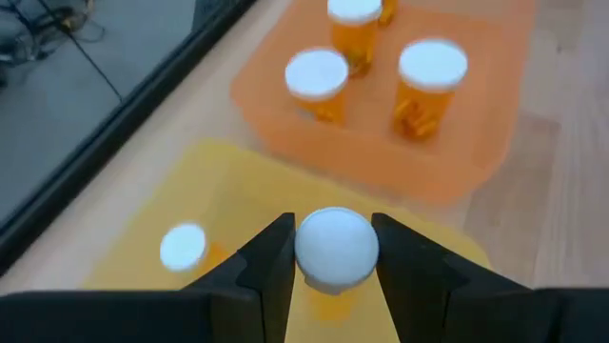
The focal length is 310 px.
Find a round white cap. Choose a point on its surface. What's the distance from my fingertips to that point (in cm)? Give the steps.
Where the fingertips would meet: at (335, 228), depth ≈ 11.0 cm
Round white cap: at (337, 239), depth ≈ 9.4 cm
Ahead = object depth − fingertip depth = 9.4 − 11.0 = -1.6 cm
Right of the fingertips ≈ -0.1 cm
Down from the fingertips ≈ 0.1 cm
Straight-line distance = √(ahead² + right² + down²) = √((-1.6)² + (-0.1)² + 0.1²) = 1.6 cm
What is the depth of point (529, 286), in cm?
19.6
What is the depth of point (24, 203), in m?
0.247
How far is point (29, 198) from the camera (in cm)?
24.9
